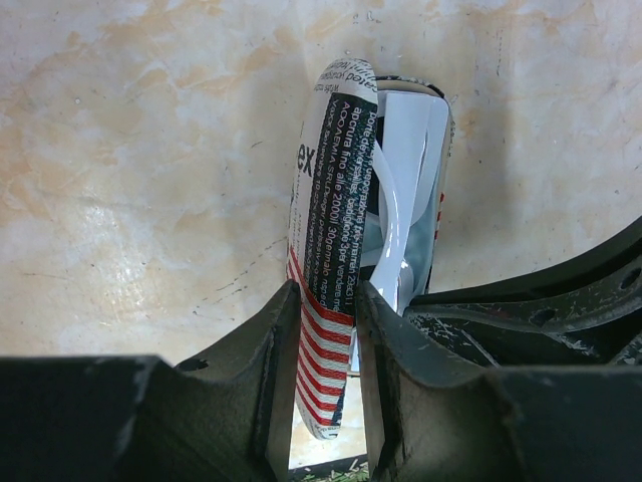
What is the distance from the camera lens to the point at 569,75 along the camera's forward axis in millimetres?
206

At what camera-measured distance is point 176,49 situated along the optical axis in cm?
18.0

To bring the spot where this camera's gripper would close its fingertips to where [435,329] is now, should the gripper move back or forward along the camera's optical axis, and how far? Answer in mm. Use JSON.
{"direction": "forward", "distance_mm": 37}

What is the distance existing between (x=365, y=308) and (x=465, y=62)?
5.84 inches

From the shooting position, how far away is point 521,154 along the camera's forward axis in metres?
0.21

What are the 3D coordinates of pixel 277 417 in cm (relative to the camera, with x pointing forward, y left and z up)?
(8.6, 1.1, -3.9)

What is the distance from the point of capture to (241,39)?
0.597ft

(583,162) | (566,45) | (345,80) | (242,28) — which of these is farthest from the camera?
(583,162)

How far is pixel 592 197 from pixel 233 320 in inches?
8.73

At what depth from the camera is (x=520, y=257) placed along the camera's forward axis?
235 millimetres

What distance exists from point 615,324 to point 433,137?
102 millimetres

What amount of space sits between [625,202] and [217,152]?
0.780 ft

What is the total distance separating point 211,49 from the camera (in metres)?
0.18

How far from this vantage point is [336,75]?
0.13 m

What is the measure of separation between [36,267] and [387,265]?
0.18m

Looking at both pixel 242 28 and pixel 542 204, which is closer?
pixel 242 28

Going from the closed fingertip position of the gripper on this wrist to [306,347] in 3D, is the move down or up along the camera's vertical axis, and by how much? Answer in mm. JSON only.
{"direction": "down", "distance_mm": 22}

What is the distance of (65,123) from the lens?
18.3 cm

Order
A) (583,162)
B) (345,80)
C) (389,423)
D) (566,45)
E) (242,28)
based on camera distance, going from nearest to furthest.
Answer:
1. (389,423)
2. (345,80)
3. (242,28)
4. (566,45)
5. (583,162)

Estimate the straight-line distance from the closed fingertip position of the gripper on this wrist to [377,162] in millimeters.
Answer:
61

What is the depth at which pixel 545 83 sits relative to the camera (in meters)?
0.20

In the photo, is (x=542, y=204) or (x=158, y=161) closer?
(x=158, y=161)

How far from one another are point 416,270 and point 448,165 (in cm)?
6.1

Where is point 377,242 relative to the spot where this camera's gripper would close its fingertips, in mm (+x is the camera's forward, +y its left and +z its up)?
(34, -23, 19)

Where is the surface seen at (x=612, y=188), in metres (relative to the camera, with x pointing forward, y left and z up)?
(0.228, -0.169, 0.031)

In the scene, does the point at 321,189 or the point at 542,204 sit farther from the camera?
the point at 542,204

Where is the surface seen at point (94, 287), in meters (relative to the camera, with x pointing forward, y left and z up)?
(0.209, 0.124, -0.025)
